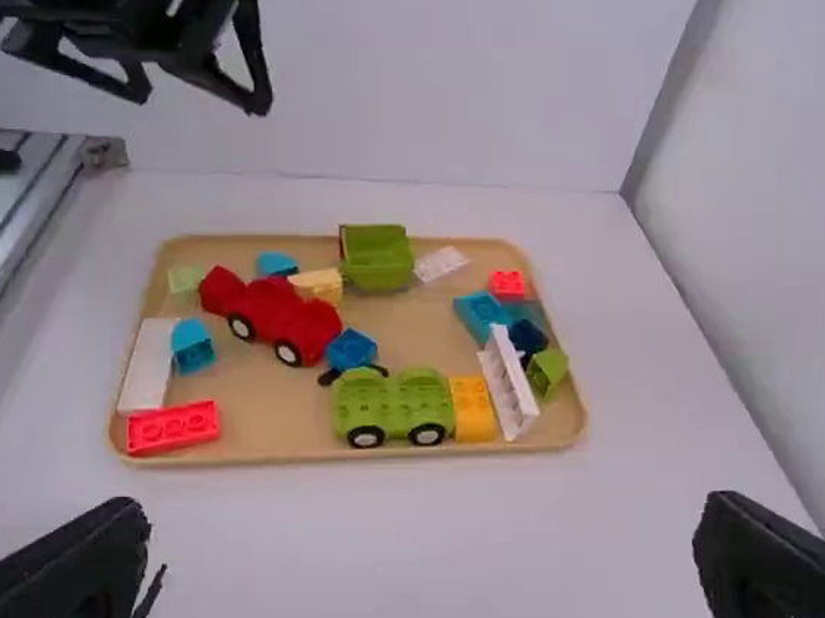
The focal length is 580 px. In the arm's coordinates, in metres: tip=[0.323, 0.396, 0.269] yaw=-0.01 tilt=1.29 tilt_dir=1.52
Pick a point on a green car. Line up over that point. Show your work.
Green car: at (408, 407)
Spot straight below the gripper: below the picture
Error right in the picture ≈ 0.024 m
Error up in the picture ≈ 0.242 m
Picture right, in the arm's axes = (cos(yaw), sin(yaw)) = (cos(-0.01), sin(-0.01)) = (1.000, -0.010)
Picture up, in the arm's axes = (-sin(yaw), cos(yaw)) = (0.010, 1.000)
Move = error right · picture right + error up · picture up = 0.024 · (1.000, -0.010) + 0.242 · (0.010, 1.000) = (0.026, 0.242) m
New position = tip + move = (0.323, 0.396) + (0.026, 0.242) = (0.349, 0.638) m
Length of the move = √(0.026² + 0.242²) = 0.243 m
Lined up before the move (within 0.02 m)? 0.243 ≥ 0.02, so no
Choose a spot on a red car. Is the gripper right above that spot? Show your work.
Red car: at (266, 311)
Spot straight below the gripper: below the picture
Error right in the picture ≈ -0.102 m
Error up in the picture ≈ 0.323 m
Picture right, in the arm's axes = (cos(yaw), sin(yaw)) = (cos(-0.01), sin(-0.01)) = (1.000, -0.010)
Picture up, in the arm's axes = (-sin(yaw), cos(yaw)) = (0.010, 1.000)
Move = error right · picture right + error up · picture up = -0.102 · (1.000, -0.010) + 0.323 · (0.010, 1.000) = (-0.099, 0.324) m
New position = tip + move = (0.323, 0.396) + (-0.099, 0.324) = (0.224, 0.720) m
Length of the move = √((-0.099)² + 0.324²) = 0.339 m
Lined up (within 0.02 m)? 0.339 ≥ 0.02, so no
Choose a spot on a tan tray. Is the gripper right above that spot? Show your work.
Tan tray: at (274, 407)
Spot straight below the gripper: below the picture
Error right in the picture ≈ -0.083 m
Error up in the picture ≈ 0.249 m
Picture right, in the arm's axes = (cos(yaw), sin(yaw)) = (cos(-0.01), sin(-0.01)) = (1.000, -0.010)
Picture up, in the arm's axes = (-sin(yaw), cos(yaw)) = (0.010, 1.000)
Move = error right · picture right + error up · picture up = -0.083 · (1.000, -0.010) + 0.249 · (0.010, 1.000) = (-0.081, 0.250) m
New position = tip + move = (0.323, 0.396) + (-0.081, 0.250) = (0.242, 0.646) m
Length of the move = √((-0.081)² + 0.250²) = 0.263 m
Lined up (within 0.02 m)? 0.263 ≥ 0.02, so no
